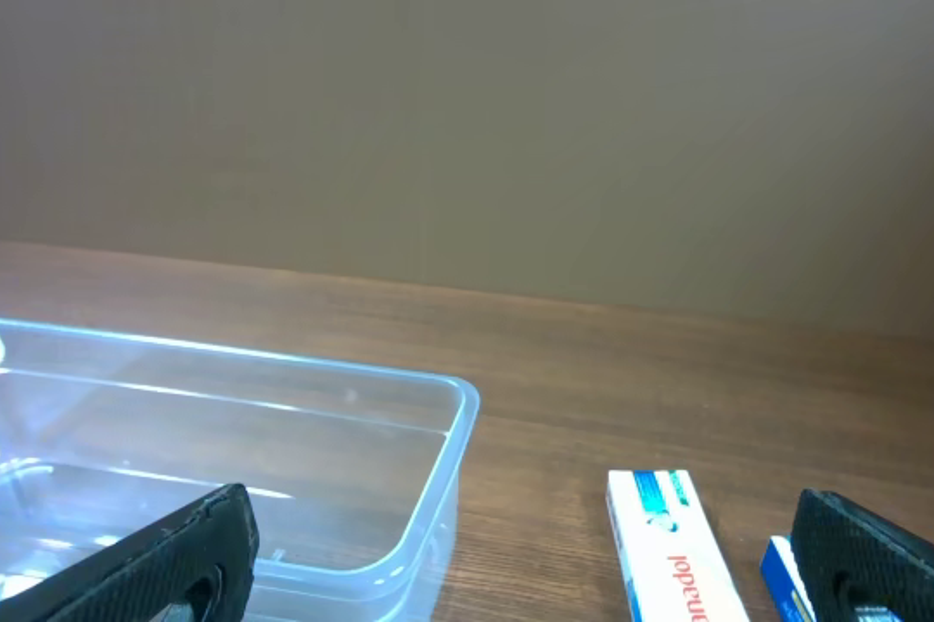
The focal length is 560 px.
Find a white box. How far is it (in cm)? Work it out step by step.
Location: (677, 577)
Edges: (619, 559), (714, 539)
Size in pixels = sqrt((714 - 619)^2 + (559 - 539)^2) = 97 px
Actual size: about 5.4 cm
Depth = focal length * actual size / size in pixels = 560 * 5.4 / 97 = 31.2 cm
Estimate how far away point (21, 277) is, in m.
0.61
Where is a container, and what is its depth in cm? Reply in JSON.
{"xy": [139, 420], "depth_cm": 32.8}
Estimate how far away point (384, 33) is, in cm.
53.9
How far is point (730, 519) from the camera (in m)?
0.35
